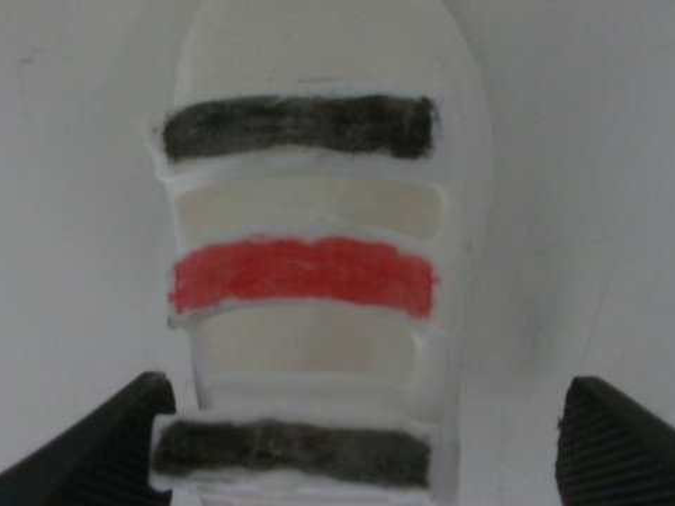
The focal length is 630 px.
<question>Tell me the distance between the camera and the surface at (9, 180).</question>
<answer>around 143 mm</answer>
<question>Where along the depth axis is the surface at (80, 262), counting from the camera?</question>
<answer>around 145 mm</answer>
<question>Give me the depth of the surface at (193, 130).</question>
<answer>around 95 mm</answer>
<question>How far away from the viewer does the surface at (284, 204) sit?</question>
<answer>around 94 mm</answer>
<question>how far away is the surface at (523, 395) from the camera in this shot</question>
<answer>around 136 mm</answer>
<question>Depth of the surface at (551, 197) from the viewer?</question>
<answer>around 125 mm</answer>
